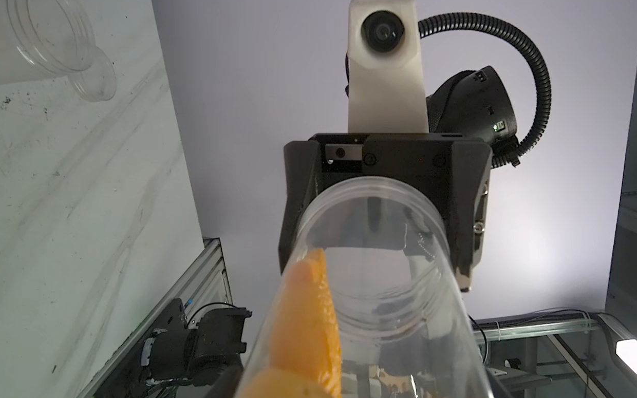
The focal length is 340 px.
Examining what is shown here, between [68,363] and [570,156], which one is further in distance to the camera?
[570,156]

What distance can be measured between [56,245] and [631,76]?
3.326ft

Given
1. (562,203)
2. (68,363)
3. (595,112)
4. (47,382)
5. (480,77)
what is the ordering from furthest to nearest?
(562,203), (595,112), (68,363), (47,382), (480,77)

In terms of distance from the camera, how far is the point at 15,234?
36.7cm

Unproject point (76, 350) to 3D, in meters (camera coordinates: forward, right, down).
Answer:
(0.425, -0.266, 0.158)

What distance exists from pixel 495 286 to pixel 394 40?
805 millimetres

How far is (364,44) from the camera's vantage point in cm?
17.8

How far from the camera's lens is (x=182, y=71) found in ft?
2.429

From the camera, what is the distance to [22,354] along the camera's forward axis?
36.4 centimetres

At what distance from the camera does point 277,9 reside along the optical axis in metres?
0.689

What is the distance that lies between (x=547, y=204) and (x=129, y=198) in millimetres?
829

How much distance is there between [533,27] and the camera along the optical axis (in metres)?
0.648

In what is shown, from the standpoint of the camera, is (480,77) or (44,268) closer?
(480,77)

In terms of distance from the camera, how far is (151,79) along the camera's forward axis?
62.3 cm

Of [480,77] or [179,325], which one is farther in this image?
[179,325]

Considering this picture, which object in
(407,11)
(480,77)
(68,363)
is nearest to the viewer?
(407,11)

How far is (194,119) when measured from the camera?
76.6 centimetres

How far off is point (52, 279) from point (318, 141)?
1.146 ft

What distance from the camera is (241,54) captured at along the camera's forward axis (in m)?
0.720

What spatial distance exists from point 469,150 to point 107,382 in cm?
49.6

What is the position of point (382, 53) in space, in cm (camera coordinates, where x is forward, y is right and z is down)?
(18.0, 3.5, -7.2)

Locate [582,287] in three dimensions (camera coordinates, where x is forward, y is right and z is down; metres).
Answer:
(0.793, 0.659, 0.208)

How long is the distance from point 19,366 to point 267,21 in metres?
0.610
